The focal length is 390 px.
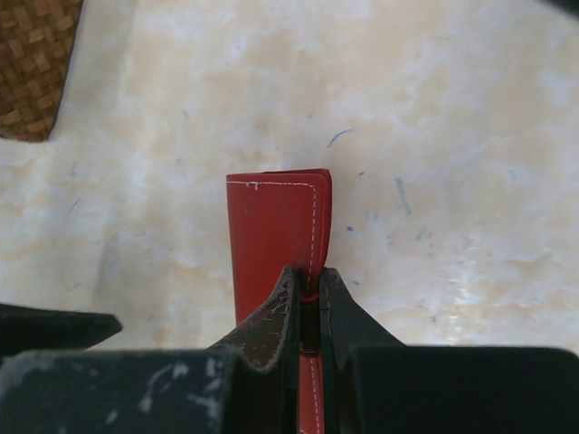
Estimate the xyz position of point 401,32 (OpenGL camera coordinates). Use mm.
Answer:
(70, 115, -237)

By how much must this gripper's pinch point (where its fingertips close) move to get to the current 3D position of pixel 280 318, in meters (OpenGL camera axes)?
(-0.013, -0.003, 0.055)

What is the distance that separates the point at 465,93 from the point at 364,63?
65 millimetres

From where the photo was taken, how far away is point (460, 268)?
0.232 metres

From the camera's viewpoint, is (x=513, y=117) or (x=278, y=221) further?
(x=513, y=117)

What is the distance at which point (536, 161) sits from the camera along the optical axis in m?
0.221

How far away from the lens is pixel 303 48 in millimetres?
250

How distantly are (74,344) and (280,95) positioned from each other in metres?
0.197

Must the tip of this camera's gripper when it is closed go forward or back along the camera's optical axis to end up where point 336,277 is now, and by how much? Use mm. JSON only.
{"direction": "back", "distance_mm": 20}

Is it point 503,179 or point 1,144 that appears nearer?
point 503,179

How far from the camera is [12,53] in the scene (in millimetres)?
246

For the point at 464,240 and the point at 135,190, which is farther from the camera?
the point at 135,190

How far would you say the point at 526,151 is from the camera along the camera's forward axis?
0.728ft

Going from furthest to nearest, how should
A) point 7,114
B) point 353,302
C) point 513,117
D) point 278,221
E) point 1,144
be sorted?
1. point 1,144
2. point 7,114
3. point 513,117
4. point 278,221
5. point 353,302

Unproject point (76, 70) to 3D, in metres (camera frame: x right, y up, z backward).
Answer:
(-0.147, 0.102, -0.285)

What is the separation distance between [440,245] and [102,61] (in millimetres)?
258

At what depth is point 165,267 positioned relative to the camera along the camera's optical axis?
27.4cm

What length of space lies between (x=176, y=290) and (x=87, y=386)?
0.819ft

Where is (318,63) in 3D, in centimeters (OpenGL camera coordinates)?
(1.9, 9.7, -24.8)

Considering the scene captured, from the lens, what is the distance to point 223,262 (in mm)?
265

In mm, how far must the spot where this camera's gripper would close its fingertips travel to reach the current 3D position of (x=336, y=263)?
102

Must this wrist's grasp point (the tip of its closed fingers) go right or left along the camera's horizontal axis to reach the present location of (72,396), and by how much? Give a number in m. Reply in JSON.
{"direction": "left", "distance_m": 0.028}

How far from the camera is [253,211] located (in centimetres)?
18.3

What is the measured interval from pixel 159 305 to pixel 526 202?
0.247m

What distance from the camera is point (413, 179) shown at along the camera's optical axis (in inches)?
9.33

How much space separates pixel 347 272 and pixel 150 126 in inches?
6.49

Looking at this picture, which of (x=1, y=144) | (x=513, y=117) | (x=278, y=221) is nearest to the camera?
(x=278, y=221)
